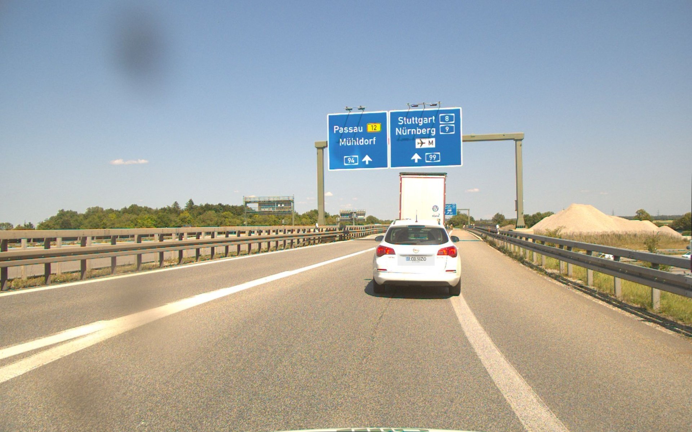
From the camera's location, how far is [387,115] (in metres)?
43.2

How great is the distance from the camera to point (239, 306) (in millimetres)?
9803

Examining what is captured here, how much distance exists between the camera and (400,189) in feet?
106

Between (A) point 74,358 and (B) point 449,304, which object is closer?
(A) point 74,358

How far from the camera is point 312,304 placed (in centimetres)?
1024

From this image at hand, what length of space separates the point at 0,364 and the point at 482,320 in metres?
6.35

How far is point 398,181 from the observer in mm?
31961

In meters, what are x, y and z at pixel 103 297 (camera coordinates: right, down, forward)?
(-4.66, 1.52, 10.96)

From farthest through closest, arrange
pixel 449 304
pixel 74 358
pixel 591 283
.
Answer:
pixel 591 283, pixel 449 304, pixel 74 358

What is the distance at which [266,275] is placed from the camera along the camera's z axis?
15.4 m

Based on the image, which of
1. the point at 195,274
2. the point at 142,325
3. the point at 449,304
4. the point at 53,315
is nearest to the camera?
the point at 142,325

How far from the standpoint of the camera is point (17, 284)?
13967 millimetres

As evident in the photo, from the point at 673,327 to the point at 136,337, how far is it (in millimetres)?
7783

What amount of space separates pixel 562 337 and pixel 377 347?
2655 millimetres

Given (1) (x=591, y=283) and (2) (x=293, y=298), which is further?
(1) (x=591, y=283)

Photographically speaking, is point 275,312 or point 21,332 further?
point 275,312

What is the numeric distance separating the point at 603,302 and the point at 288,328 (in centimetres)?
676

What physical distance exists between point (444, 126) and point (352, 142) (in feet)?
22.5

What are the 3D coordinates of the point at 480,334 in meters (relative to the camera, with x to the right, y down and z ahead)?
(1.74, 1.57, 7.87)

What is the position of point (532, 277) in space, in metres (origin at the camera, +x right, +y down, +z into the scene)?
(4.90, 1.68, 15.78)

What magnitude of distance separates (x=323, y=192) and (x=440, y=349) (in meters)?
37.4

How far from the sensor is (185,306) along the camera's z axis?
9750mm

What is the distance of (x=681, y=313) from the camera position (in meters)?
9.74
